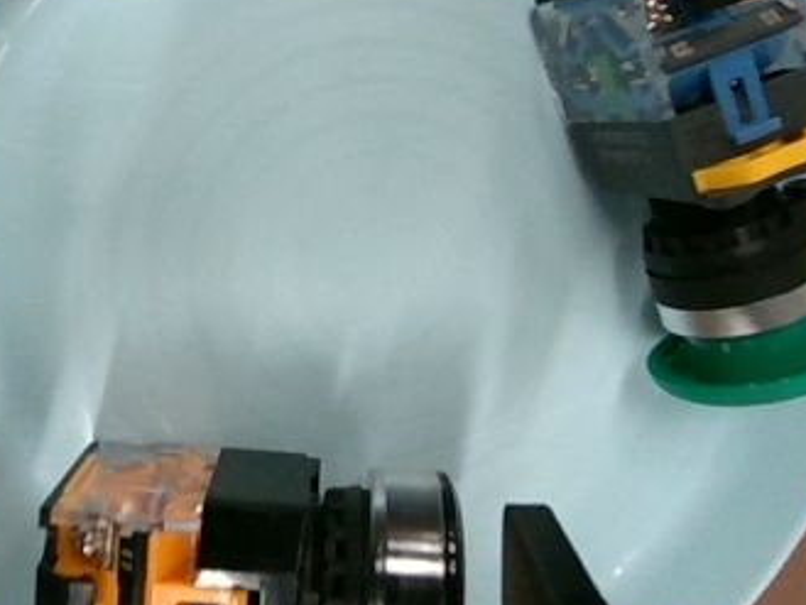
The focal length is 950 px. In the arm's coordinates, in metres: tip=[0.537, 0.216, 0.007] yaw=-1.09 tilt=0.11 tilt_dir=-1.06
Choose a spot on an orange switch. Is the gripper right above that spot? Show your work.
Orange switch: at (231, 571)
Going straight down, the gripper lands at: (227, 528)
Error right in the picture ≈ 0.000 m
Error up in the picture ≈ 0.004 m
Picture right, in the arm's axes = (cos(yaw), sin(yaw)) = (cos(-1.09), sin(-1.09)) = (0.462, -0.887)
Picture up, in the arm's axes = (-sin(yaw), cos(yaw)) = (0.887, 0.462)
Move = error right × picture right + error up × picture up = 0.000 × (0.462, -0.887) + 0.004 × (0.887, 0.462) = (0.004, 0.002) m
Target = tip + move = (0.537, 0.216) + (0.004, 0.002) = (0.541, 0.218) m
Length of the move = √(0.004² + 0.002²) = 0.004 m
Lined up (within 0.02 m)? 0.004 < 0.02, so yes
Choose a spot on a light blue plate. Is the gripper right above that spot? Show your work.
Light blue plate: at (231, 62)
Going straight down, the gripper lands at: (227, 528)
Error right in the picture ≈ 0.004 m
Error up in the picture ≈ 0.081 m
Picture right, in the arm's axes = (cos(yaw), sin(yaw)) = (cos(-1.09), sin(-1.09)) = (0.462, -0.887)
Picture up, in the arm's axes = (-sin(yaw), cos(yaw)) = (0.887, 0.462)
Move = error right × picture right + error up × picture up = 0.004 × (0.462, -0.887) + 0.081 × (0.887, 0.462) = (0.074, 0.034) m
Target = tip + move = (0.537, 0.216) + (0.074, 0.034) = (0.611, 0.250) m
Length of the move = √(0.074² + 0.034²) = 0.081 m
Lined up (within 0.02 m)? 0.081 ≥ 0.02, so no
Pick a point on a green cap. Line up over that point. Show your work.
Green cap: at (765, 361)
Going straight down, the gripper lands at: (227, 528)
Error right in the picture ≈ 0.093 m
Error up in the picture ≈ 0.027 m
Picture right, in the arm's axes = (cos(yaw), sin(yaw)) = (cos(-1.09), sin(-1.09)) = (0.462, -0.887)
Picture up, in the arm's axes = (-sin(yaw), cos(yaw)) = (0.887, 0.462)
Move = error right × picture right + error up × picture up = 0.093 × (0.462, -0.887) + 0.027 × (0.887, 0.462) = (0.067, -0.070) m
Target = tip + move = (0.537, 0.216) + (0.067, -0.070) = (0.604, 0.146) m
Length of the move = √(0.067² + (-0.070)²) = 0.097 m
Lined up already (within 0.02 m)? 0.097 ≥ 0.02, so no
